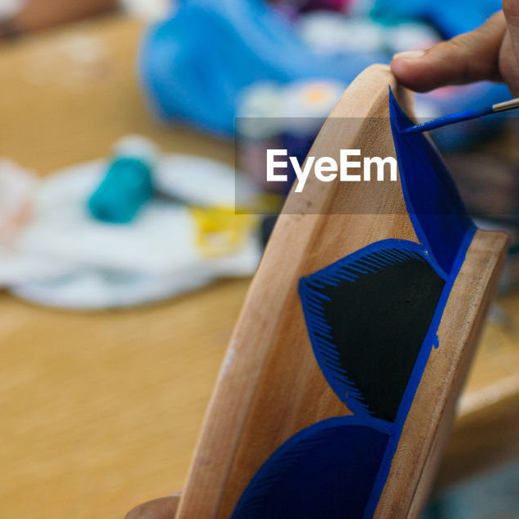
Along the viewing direction, how far away is the paint bottle located at (126, 181)?
=> 81 centimetres
the paint bottle located at (126, 181), width
=> 3 centimetres
